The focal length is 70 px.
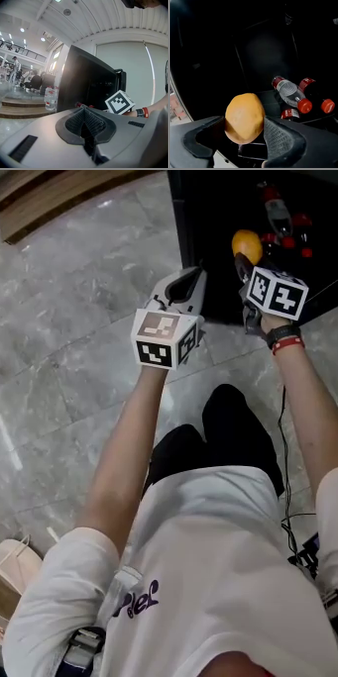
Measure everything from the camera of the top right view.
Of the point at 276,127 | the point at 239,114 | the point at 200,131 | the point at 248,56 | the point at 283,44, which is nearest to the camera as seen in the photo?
the point at 200,131

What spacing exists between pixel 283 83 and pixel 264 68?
0.136 metres

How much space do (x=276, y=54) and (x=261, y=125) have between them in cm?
32.2

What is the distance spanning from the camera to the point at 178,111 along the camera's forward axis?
1.539m

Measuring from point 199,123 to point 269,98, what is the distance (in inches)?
12.92

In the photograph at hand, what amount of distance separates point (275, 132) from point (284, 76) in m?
0.330

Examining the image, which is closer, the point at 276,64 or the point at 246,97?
the point at 246,97

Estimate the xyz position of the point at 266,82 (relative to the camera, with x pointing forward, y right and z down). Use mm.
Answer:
(402, 68, -9)

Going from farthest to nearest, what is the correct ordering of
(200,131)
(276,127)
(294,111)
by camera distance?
(294,111) > (276,127) > (200,131)

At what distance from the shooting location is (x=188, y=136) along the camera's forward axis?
0.038 m

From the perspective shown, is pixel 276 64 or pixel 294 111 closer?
pixel 294 111

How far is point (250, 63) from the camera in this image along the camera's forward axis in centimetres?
37.9

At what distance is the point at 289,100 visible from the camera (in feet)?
0.726

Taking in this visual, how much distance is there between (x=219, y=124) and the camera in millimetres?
82

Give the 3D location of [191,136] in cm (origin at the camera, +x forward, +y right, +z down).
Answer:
(4.0, -4.8, 4.4)

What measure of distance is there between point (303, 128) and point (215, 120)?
0.317 feet

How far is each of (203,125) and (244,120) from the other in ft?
0.178

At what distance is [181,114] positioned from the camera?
160.1cm

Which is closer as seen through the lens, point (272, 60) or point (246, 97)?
point (246, 97)

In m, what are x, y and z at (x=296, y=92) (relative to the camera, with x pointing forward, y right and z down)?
(0.222, 0.135, 0.026)

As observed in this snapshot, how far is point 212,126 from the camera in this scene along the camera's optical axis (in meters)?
0.067

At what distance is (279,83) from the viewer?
0.959 feet

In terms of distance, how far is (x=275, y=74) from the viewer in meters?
0.373
